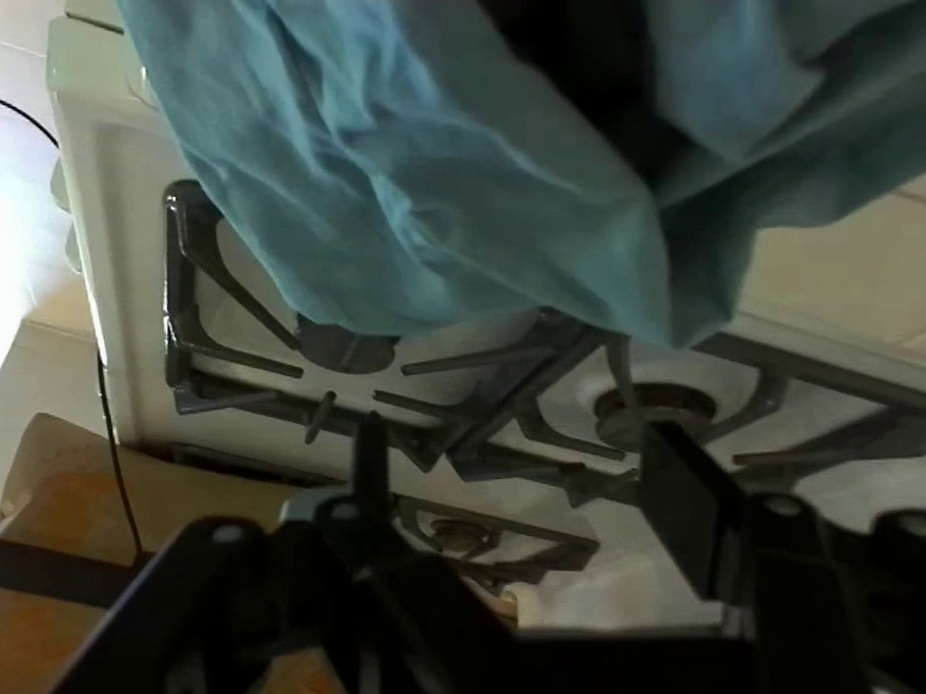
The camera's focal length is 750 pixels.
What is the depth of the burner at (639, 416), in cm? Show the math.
Real span ~ 7.5 cm
Edges: (596, 426), (713, 400)
Span in pixels = sqrt((713 - 596)**2 + (426 - 400)**2) = 120 px
Distance from the camera = focal length * real span / span in pixels = 750 * 7.5 / 120 = 46.9 cm
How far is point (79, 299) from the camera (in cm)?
218.6
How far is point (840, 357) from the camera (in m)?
0.402
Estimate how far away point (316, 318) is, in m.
0.267
